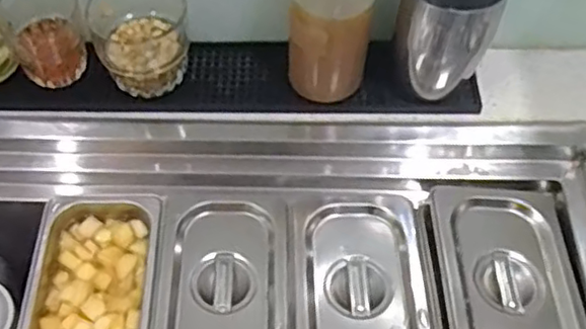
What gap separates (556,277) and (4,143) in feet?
1.58

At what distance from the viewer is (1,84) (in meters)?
0.59

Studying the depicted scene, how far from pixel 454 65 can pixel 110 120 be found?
30.5cm

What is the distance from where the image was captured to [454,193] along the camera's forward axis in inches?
22.43

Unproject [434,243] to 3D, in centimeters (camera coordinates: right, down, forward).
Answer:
(11.3, 6.4, 55.1)

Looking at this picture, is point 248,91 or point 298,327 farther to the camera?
point 248,91

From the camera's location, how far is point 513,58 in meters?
0.64

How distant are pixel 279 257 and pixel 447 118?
0.625 ft

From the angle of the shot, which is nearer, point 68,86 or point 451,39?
point 451,39

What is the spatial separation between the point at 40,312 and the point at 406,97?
359 millimetres

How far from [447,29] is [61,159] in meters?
0.35

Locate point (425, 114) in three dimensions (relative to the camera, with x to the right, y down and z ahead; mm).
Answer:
(113, -43, 591)

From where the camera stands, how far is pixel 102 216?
586 mm

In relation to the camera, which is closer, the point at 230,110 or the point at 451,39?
the point at 451,39

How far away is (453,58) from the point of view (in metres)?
0.55

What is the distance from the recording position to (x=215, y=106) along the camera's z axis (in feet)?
1.99

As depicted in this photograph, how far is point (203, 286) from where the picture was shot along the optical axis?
1.764 ft

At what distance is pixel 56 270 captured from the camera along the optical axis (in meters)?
0.55

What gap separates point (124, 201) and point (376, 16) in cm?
27.2

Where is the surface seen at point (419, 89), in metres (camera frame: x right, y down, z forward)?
(0.107, -0.064, 0.585)

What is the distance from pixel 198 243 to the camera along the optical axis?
21.85 inches
